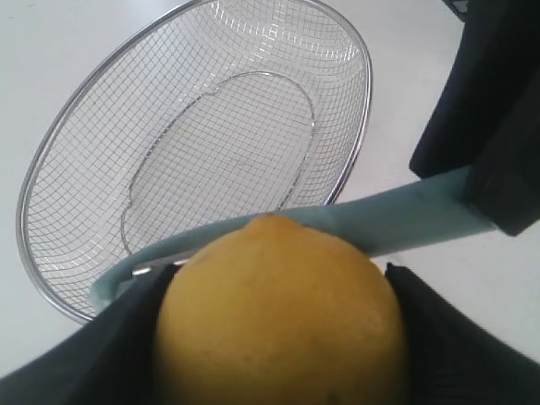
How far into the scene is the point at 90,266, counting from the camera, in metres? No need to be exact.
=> Approximately 0.32 m
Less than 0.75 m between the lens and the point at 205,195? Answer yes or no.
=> Yes
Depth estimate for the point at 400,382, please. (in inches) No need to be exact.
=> Approximately 4 in
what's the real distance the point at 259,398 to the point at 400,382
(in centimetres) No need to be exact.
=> Approximately 3 cm
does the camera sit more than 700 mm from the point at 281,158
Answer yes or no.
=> No
